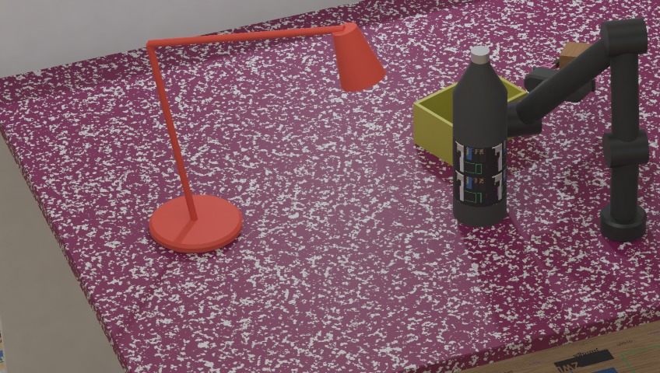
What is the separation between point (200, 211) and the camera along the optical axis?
4.691 m

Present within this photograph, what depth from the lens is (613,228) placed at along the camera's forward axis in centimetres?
460.3

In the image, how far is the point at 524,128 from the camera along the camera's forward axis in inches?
183.22

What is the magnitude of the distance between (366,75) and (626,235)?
54.5 centimetres

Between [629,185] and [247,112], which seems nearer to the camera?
[629,185]

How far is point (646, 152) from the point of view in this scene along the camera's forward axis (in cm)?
453.4

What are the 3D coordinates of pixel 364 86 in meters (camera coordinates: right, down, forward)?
(0.053, -0.153, 4.370)

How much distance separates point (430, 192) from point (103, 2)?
0.738 meters

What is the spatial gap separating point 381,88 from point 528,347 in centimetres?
76.7

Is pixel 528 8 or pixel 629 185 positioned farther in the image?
pixel 528 8

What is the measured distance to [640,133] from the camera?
4540mm

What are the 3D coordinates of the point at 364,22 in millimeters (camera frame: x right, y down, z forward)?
(63, -298, 5211)

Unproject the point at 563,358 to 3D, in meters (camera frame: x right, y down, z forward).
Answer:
(0.455, 0.335, 5.564)

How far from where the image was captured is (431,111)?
481.1cm

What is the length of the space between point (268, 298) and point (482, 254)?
0.358m

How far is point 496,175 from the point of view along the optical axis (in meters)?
4.617

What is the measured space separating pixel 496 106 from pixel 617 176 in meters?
0.225

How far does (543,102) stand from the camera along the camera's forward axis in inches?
181.26

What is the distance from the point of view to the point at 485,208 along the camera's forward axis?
464.4 cm

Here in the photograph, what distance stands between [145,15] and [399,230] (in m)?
0.744
